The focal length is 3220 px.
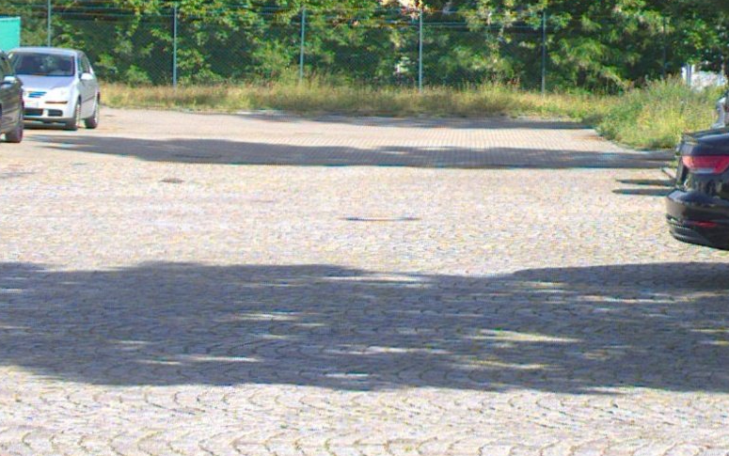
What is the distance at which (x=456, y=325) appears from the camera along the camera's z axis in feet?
61.5

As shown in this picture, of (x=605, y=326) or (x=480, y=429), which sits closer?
(x=480, y=429)

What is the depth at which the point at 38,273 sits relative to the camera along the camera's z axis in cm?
2391

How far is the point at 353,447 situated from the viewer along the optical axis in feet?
41.3

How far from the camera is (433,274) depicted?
76.6ft

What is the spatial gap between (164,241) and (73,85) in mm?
31067

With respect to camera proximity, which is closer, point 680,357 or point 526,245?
point 680,357

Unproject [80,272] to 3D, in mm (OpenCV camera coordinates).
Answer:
(-2100, 326, 24029)

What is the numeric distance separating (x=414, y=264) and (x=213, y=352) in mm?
7825

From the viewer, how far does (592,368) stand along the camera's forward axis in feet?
52.9

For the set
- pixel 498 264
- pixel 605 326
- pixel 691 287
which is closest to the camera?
pixel 605 326

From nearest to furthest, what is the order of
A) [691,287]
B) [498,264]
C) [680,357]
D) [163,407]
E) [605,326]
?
[163,407] < [680,357] < [605,326] < [691,287] < [498,264]

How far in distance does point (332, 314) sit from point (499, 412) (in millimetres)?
5780

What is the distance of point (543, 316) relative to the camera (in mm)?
19479

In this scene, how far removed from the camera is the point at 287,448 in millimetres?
12491

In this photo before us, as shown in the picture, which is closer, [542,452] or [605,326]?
[542,452]

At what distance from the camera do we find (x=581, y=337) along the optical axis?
18075 mm

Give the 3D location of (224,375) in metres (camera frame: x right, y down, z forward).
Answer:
(-0.67, 0.70, 15.63)

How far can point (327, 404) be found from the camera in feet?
46.4

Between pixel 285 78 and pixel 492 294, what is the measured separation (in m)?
54.4

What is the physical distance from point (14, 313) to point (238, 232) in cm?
839

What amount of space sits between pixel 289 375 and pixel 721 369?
219 centimetres

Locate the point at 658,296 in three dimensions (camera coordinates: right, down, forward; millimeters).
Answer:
(1932, 449, 21121)
